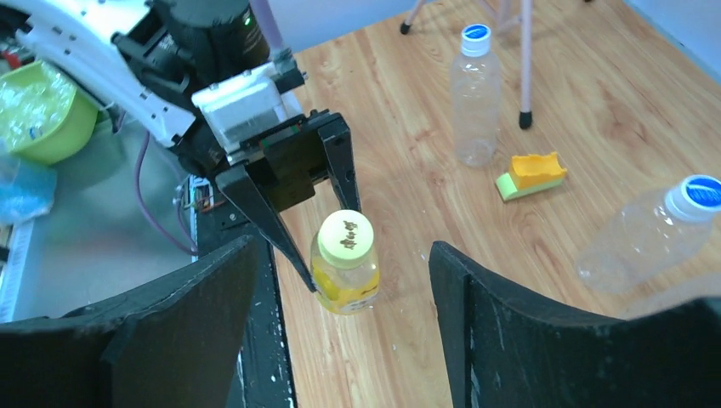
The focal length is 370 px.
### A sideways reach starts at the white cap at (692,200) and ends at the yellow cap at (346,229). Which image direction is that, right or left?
Left

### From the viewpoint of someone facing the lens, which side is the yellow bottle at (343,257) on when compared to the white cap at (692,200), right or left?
Right

